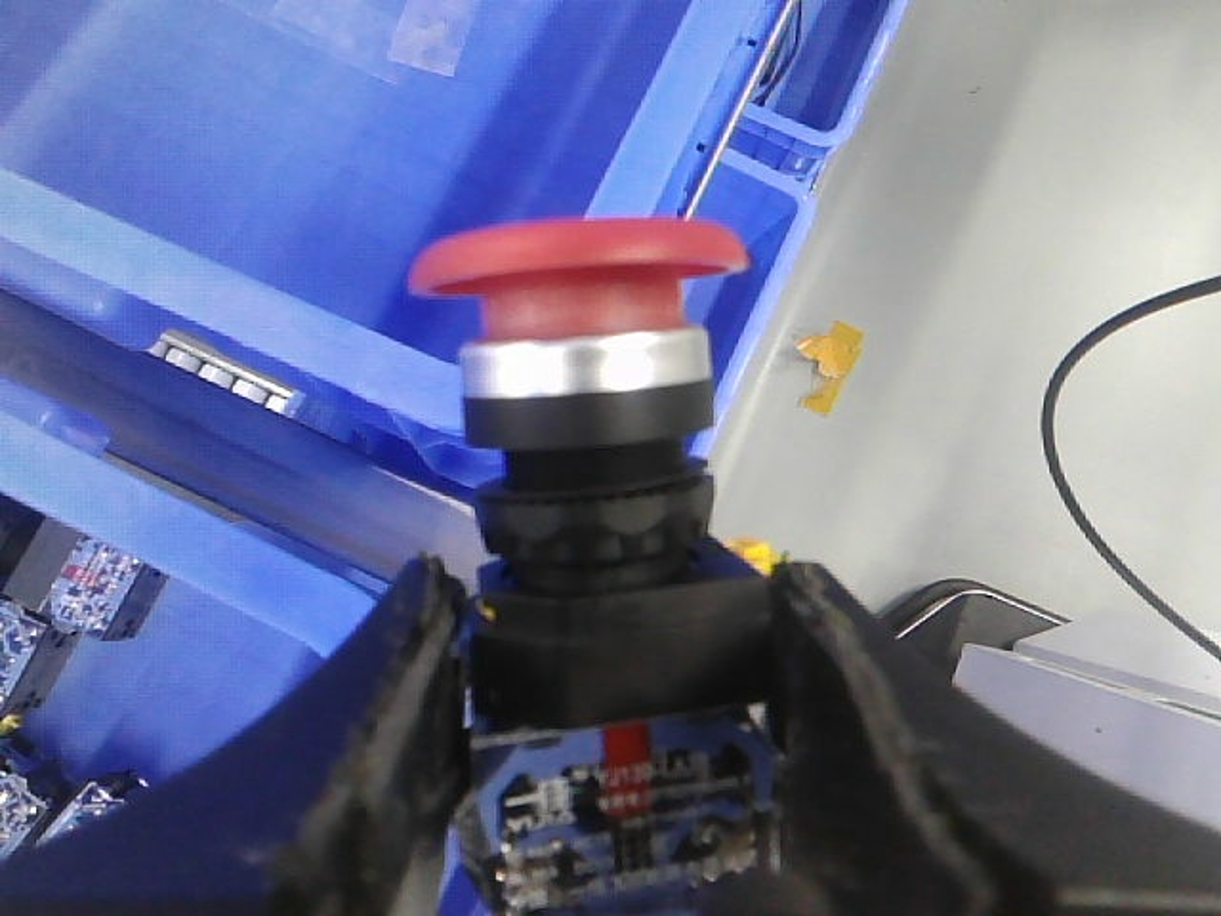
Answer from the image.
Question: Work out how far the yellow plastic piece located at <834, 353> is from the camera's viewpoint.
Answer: 1.14 m

